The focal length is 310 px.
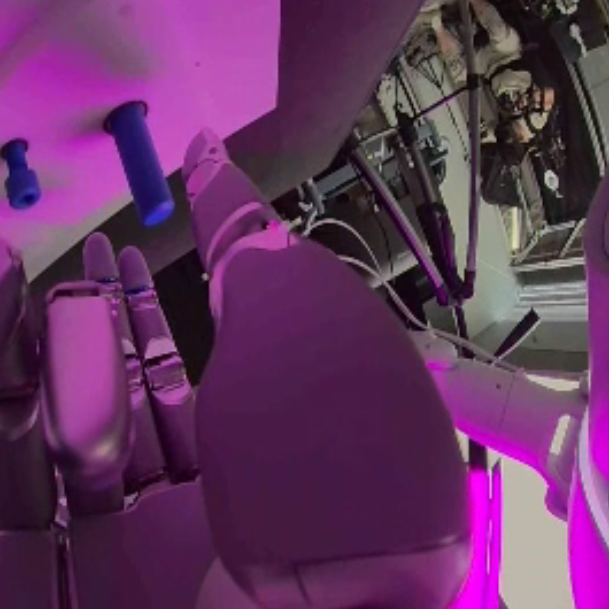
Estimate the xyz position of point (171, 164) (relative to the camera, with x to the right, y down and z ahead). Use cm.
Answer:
(-9.1, -8.0, 19.4)

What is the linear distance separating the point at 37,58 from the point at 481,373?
0.529m

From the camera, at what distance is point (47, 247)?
170mm

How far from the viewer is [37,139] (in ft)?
0.273

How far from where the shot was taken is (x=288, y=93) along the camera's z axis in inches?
8.44

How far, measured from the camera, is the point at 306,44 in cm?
16.7

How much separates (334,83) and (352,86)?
3.8 cm

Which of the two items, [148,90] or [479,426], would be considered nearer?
[148,90]

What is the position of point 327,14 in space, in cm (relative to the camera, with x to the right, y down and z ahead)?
(2.1, -13.1, 15.0)

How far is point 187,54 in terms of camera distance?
4.37 inches

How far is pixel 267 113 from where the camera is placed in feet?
0.738

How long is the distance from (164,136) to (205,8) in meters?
0.077

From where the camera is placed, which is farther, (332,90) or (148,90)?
(332,90)

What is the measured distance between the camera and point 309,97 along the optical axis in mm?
245

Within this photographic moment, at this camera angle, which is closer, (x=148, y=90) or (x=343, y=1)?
(x=148, y=90)

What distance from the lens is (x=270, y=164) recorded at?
0.361m

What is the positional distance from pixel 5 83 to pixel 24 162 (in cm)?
3.0

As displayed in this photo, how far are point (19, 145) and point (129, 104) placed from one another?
0.049 meters

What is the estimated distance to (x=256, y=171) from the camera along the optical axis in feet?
1.148

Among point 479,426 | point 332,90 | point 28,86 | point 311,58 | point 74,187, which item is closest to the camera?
point 28,86

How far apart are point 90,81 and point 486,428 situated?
50.8 cm

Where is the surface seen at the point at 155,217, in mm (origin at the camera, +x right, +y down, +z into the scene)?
(-61, -30, 116)

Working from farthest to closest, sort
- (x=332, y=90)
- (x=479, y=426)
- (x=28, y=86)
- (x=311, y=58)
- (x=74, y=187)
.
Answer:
(x=479, y=426) > (x=332, y=90) > (x=311, y=58) > (x=74, y=187) > (x=28, y=86)
